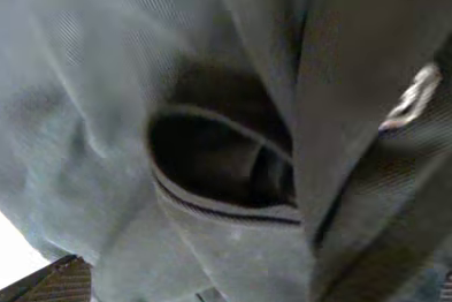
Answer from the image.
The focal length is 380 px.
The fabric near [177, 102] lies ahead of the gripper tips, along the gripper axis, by 4.9 cm.
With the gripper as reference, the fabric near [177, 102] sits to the left.
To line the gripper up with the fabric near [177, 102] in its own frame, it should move 3.0 cm to the left and 3.0 cm up.
